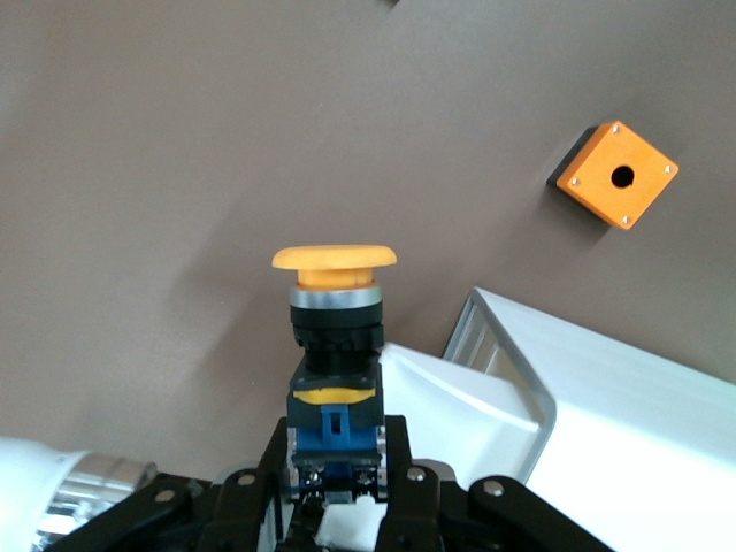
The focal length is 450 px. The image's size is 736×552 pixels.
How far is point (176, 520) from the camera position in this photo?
0.344 ft

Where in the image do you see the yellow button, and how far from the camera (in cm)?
(332, 328), 12.7 cm

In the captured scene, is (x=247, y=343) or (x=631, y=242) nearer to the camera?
(x=631, y=242)

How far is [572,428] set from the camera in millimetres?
252

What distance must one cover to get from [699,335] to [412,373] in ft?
1.432

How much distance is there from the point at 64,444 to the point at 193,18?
0.575m

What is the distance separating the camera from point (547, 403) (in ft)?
0.867

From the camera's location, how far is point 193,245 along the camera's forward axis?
0.526 metres

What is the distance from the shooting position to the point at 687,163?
47.0 cm

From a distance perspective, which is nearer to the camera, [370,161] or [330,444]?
[330,444]

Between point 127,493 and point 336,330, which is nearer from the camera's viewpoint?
point 336,330

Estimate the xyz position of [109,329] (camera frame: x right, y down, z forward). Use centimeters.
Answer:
(-33.1, 6.6, 56.1)

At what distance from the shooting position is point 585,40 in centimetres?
44.8

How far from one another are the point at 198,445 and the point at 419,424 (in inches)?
16.91

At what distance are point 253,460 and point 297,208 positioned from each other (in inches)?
13.58

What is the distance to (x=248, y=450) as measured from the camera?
592mm

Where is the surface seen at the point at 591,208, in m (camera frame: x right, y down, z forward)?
(0.217, -0.068, 0.434)

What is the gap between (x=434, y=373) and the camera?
10.93 inches
